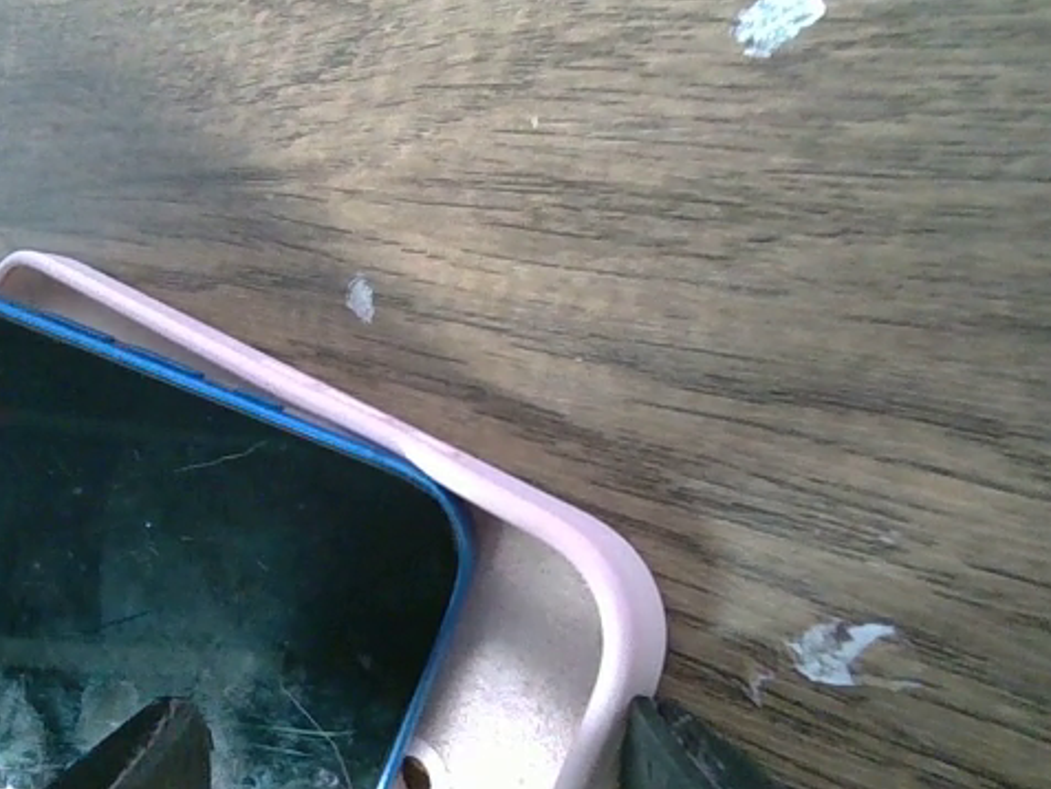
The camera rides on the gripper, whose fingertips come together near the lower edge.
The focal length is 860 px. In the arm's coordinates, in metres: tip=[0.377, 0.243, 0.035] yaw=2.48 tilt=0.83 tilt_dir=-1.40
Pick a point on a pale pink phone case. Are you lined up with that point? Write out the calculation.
Pale pink phone case: at (560, 640)
Spot straight below the gripper: (498, 722)
Gap right in the image ~ 0.009 m
Gap up in the image ~ 0.011 m
Image right, in the arm's axes = (cos(yaw), sin(yaw)) = (cos(2.48), sin(2.48)) = (-0.789, 0.614)
Image up, in the arm's axes = (-sin(yaw), cos(yaw)) = (-0.614, -0.789)
Move = gap right * image right + gap up * image up = 0.009 * (-0.789, 0.614) + 0.011 * (-0.614, -0.789) = (-0.014, -0.003) m
Target = tip + move = (0.377, 0.243) + (-0.014, -0.003) = (0.363, 0.240) m
Distance to move = sqrt((-0.014)**2 + (-0.003)**2) = 0.014 m
Lined up (within 0.02 m)? 0.014 < 0.02, so yes
